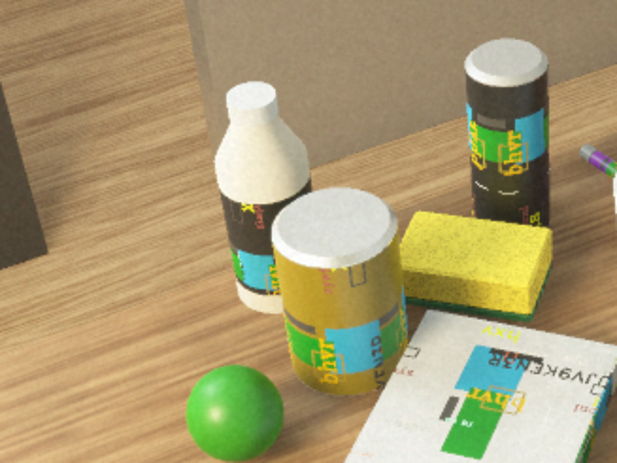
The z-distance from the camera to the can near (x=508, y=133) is 101 centimeters.
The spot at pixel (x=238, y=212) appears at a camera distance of 100 centimeters.
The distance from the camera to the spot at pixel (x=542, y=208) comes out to 106 centimeters.
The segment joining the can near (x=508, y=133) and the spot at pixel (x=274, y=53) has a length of 148 centimeters.
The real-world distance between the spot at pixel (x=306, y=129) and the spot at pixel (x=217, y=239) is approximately 23 centimeters.
